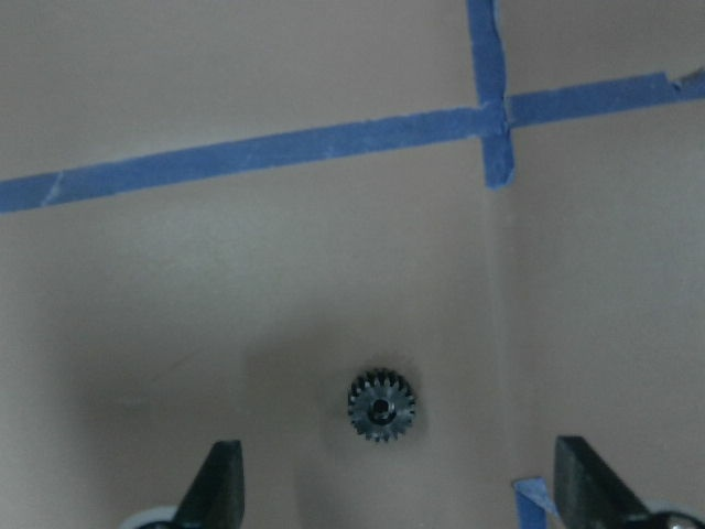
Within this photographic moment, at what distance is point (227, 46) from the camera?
0.156 metres

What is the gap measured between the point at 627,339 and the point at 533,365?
0.107 ft

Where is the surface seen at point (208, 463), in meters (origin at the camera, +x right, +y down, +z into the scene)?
(-0.037, 0.050, 0.130)

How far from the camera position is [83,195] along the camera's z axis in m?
0.162

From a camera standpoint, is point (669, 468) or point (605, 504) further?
point (669, 468)

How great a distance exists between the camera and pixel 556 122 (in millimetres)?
161

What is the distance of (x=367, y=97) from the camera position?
0.158 m

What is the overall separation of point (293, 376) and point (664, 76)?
0.153 meters

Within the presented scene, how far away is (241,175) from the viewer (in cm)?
16.1

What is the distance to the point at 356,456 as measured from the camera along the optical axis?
177 mm

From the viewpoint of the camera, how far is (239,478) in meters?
0.136

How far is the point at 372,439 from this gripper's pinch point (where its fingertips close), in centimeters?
1.2

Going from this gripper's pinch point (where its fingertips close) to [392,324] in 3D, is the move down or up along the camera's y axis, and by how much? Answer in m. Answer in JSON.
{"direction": "up", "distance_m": 0.038}

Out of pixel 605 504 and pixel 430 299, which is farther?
pixel 430 299

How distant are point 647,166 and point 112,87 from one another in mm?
170

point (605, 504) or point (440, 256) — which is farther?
point (440, 256)

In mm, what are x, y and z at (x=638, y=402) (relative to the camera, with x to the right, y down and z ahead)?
(97, 47, 176)

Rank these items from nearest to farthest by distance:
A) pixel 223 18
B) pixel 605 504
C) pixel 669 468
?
pixel 605 504
pixel 223 18
pixel 669 468

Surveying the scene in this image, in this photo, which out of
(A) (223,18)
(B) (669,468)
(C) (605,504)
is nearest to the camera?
(C) (605,504)

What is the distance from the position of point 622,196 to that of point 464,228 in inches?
2.05

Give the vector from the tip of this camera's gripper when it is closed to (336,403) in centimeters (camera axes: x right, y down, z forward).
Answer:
(-1.9, -1.1, 1.3)

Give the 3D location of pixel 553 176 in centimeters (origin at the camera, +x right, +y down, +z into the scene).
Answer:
(6.3, -2.9, 16.3)

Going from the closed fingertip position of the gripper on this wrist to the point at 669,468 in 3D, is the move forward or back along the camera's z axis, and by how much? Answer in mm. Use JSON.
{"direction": "forward", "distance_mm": 19}

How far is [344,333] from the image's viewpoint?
0.170 m

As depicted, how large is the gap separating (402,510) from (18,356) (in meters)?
0.141

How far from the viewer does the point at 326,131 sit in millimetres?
160

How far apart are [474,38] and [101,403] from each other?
0.169 meters
